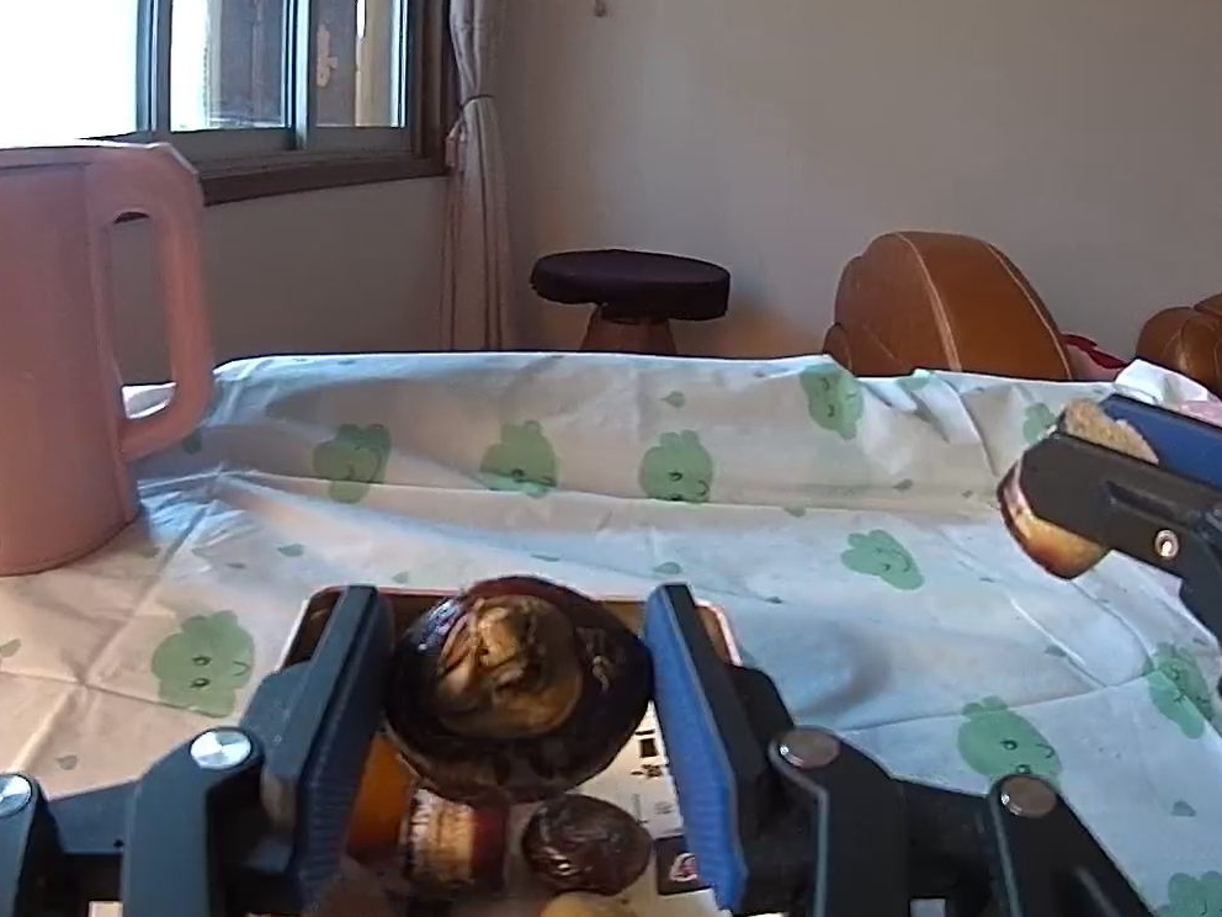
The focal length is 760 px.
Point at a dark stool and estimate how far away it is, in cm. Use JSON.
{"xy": [636, 291], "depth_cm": 204.8}
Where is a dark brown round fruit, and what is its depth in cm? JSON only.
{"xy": [520, 687], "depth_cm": 10.1}
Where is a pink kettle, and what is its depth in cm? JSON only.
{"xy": [20, 430], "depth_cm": 31.6}
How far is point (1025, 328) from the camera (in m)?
1.183
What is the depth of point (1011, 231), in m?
2.095
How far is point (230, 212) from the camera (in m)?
1.457
